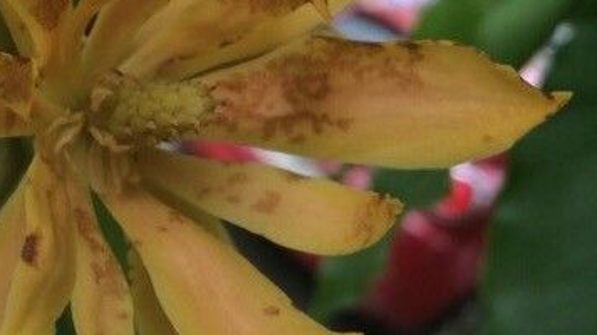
The physical width of the flower center comes out to 0.6 cm.
The width across the brown spotted petal at pixel (374, 103) works out to 1.2 cm.
